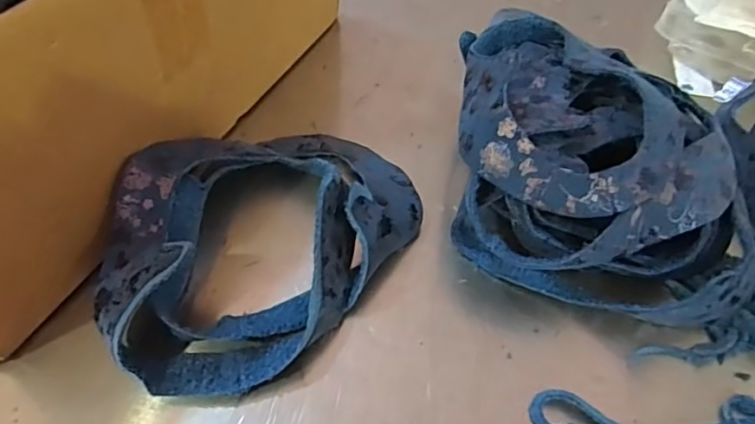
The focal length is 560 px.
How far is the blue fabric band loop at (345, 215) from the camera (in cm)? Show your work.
Edges: (109, 227), (420, 227)
Actual size ≈ 23.7 cm
Size in pixels = 420 - 109 = 311 px
Depth = focal length * actual size / size in pixels = 560 * 23.7 / 311 = 42.7 cm
